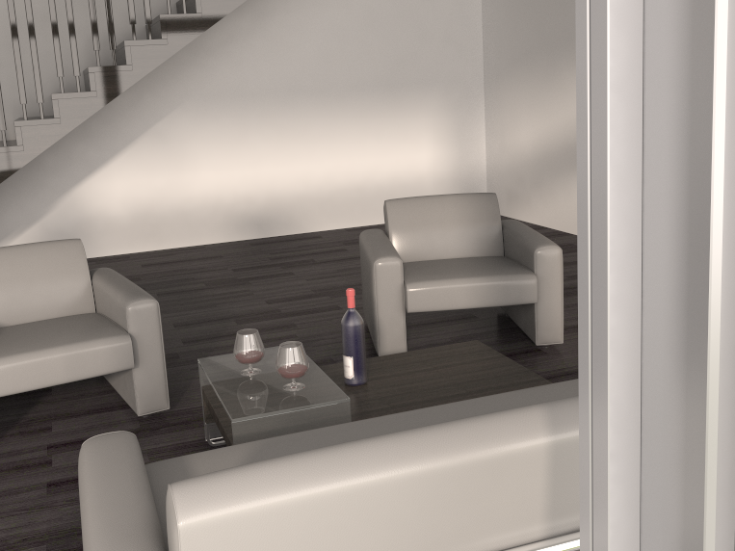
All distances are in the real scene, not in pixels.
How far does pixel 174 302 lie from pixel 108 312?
182 centimetres

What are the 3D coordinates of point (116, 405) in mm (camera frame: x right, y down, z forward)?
(-1144, 588, 3883)

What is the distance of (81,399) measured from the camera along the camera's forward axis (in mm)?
3977

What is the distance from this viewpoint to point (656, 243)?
1.15 m

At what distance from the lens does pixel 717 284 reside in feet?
3.51

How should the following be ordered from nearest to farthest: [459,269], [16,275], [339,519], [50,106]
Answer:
[339,519] → [16,275] → [459,269] → [50,106]

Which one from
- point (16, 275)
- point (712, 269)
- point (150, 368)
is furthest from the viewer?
point (16, 275)

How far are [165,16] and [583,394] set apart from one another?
5695 mm

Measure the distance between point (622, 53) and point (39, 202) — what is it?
6780 mm

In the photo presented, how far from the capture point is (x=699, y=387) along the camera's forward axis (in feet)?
3.64

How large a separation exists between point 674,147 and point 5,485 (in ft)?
9.30

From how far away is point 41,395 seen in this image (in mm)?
4056

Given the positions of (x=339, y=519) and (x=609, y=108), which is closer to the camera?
(x=609, y=108)

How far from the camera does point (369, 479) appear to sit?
156 centimetres

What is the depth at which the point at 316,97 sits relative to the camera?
778 centimetres

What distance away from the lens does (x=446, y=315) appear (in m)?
5.03

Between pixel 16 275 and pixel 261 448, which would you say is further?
pixel 16 275

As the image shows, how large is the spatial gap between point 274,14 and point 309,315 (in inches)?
137

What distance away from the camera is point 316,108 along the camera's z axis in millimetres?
7801

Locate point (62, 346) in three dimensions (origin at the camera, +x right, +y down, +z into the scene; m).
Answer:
(-1.22, 0.28, 3.39)

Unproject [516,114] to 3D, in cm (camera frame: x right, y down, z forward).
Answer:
(137, -148, 782)

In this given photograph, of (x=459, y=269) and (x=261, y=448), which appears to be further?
(x=459, y=269)

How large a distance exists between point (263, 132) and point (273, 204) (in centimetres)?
67
